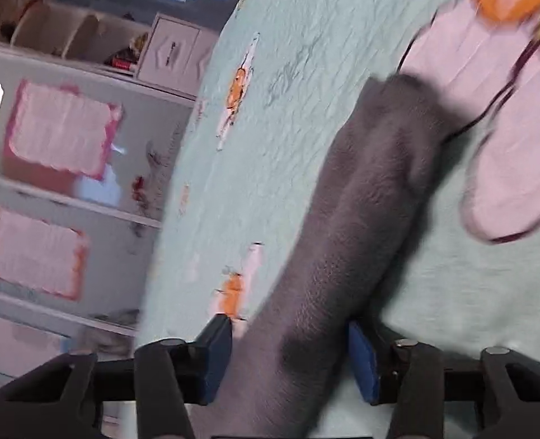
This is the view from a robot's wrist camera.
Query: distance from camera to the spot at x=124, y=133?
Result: 2.103 metres
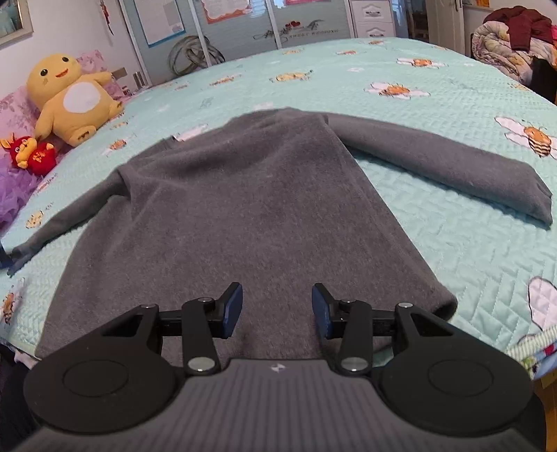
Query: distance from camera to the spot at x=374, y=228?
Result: 0.214 metres
